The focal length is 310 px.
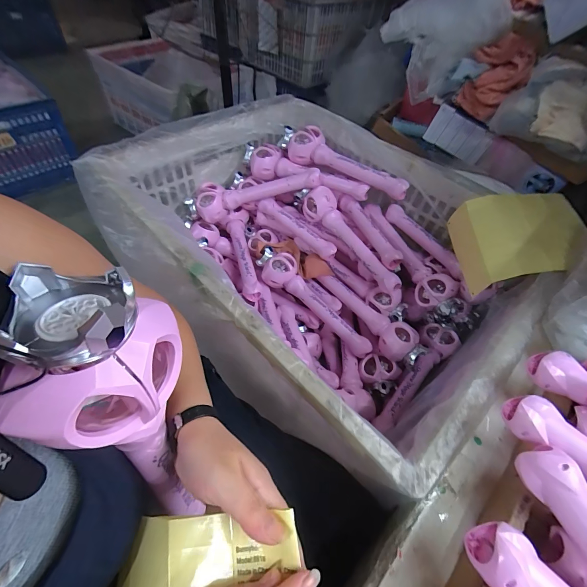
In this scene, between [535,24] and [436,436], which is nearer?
[436,436]

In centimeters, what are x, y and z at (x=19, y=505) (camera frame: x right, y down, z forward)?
(-16.7, 13.0, 18.7)

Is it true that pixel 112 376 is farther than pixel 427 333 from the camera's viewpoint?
No

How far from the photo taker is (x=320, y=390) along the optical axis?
1.267ft

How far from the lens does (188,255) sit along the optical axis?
1.652 feet

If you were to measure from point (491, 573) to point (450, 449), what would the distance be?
0.120m

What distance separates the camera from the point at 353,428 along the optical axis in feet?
1.181

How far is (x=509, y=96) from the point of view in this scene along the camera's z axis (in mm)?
634

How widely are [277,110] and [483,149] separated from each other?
541mm

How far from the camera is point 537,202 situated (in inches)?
25.09

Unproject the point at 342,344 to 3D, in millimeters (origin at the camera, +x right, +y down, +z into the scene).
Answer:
(123, 128, 771)

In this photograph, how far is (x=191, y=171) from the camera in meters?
0.804

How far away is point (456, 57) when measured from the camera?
0.694 meters

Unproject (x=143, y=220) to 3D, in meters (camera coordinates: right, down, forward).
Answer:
(-0.268, -0.130, 0.547)

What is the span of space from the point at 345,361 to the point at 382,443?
1.301 ft

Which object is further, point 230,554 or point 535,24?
point 535,24

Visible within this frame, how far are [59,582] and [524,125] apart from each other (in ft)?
2.995

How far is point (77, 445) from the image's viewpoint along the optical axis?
6.70 inches

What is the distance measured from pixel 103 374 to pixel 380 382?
2.110 ft

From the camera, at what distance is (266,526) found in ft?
0.683

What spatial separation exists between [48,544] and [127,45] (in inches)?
104.44

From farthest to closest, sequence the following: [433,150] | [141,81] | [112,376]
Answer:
1. [141,81]
2. [433,150]
3. [112,376]

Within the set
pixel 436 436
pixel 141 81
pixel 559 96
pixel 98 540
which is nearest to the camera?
pixel 98 540
